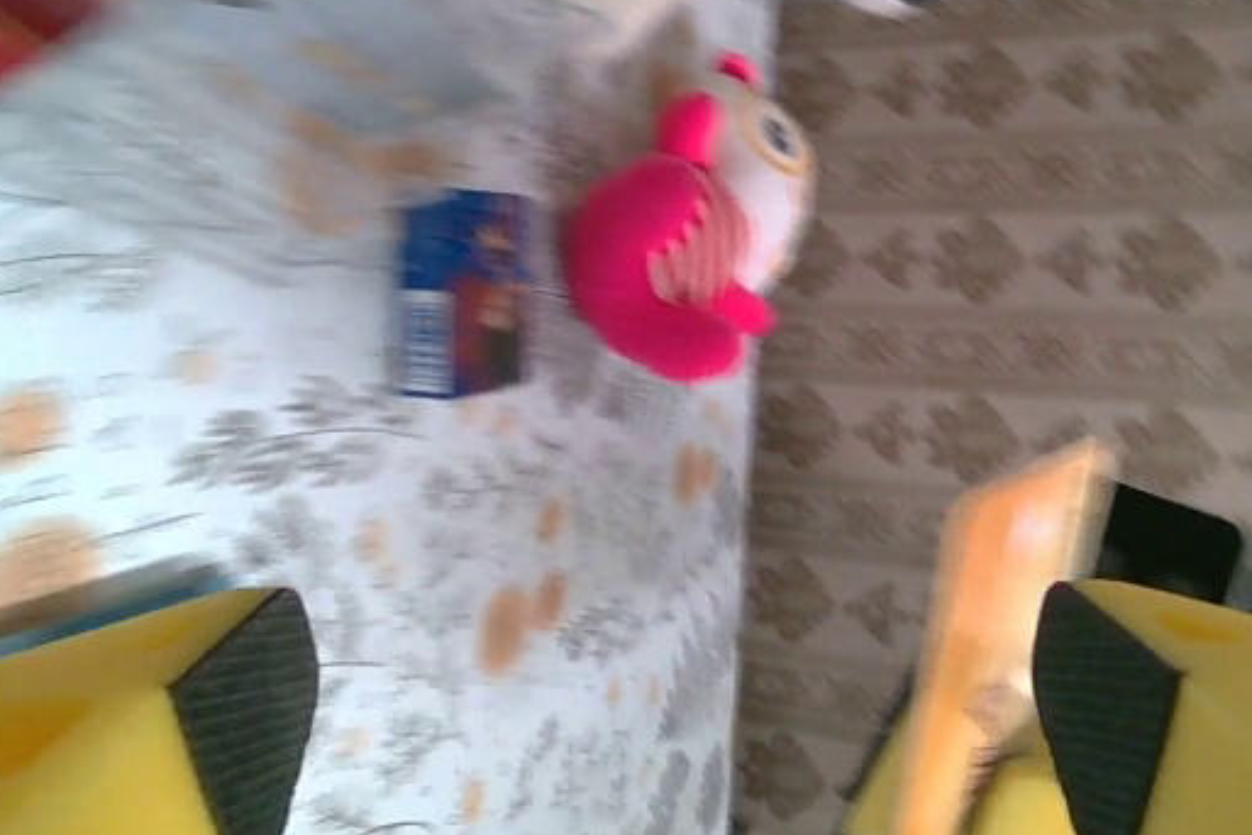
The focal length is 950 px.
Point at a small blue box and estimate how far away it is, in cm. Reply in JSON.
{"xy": [464, 291], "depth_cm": 33.2}
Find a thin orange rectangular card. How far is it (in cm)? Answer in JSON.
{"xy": [1004, 636], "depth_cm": 14.7}
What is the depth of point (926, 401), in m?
0.749
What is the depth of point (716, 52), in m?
0.641
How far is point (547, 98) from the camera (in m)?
0.435
